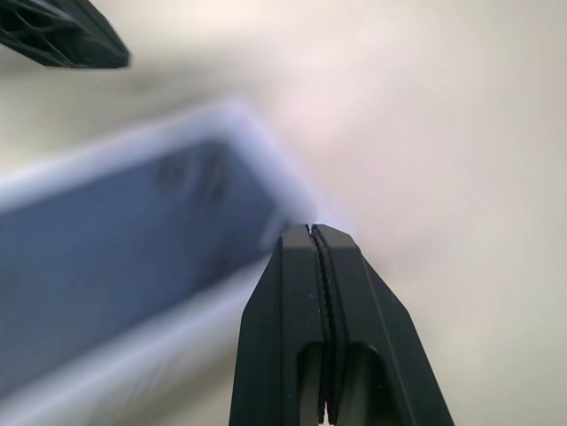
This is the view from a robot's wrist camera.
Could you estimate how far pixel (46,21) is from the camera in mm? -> Roughly 133 mm.
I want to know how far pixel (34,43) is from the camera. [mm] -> Roughly 138 mm.
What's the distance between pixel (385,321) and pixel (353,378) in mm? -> Roughly 11 mm.
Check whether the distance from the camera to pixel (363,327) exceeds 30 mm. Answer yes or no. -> Yes.
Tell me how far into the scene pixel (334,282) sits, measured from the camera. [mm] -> Roughly 68 mm.
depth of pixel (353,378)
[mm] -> Roughly 61 mm.
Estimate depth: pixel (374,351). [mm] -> Roughly 57 mm.
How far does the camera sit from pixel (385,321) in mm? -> Roughly 62 mm.
